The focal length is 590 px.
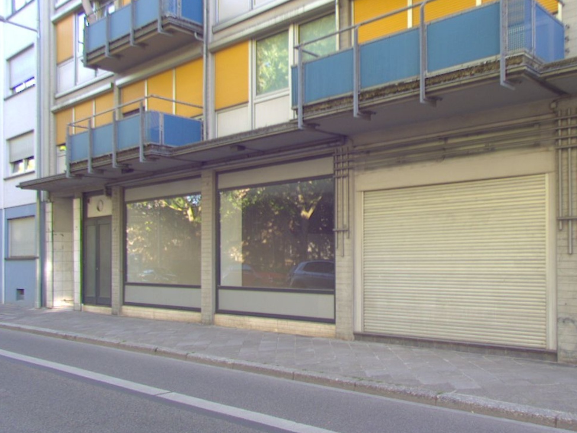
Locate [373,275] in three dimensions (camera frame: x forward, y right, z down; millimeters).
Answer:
(10105, 1487, 999)

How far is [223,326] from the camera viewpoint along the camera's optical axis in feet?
42.1

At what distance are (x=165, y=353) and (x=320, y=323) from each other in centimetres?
282

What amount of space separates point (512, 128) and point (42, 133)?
622 inches

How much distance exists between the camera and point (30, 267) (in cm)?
2003

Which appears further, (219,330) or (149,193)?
(149,193)

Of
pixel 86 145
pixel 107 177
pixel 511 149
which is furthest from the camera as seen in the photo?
pixel 107 177

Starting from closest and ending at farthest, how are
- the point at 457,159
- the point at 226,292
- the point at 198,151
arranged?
the point at 457,159, the point at 198,151, the point at 226,292

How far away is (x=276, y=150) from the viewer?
1187 cm

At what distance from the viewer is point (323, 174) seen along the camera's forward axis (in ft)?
36.3

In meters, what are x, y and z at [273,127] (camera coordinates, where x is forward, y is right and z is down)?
(12.21, -0.29, -1.75)

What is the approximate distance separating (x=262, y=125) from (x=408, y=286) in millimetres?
4747

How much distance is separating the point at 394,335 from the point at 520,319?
2.22 metres

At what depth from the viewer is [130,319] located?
15.4 metres

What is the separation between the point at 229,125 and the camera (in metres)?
13.1

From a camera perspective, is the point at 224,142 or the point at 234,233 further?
the point at 234,233

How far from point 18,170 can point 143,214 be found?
804 cm

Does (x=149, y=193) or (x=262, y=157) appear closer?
(x=262, y=157)

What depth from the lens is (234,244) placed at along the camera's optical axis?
44.7 feet

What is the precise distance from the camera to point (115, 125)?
13.5 meters

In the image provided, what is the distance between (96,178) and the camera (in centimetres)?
1597

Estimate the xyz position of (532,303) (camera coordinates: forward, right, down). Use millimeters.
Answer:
(8115, 3464, 1198)

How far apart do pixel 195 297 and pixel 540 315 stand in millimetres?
8053
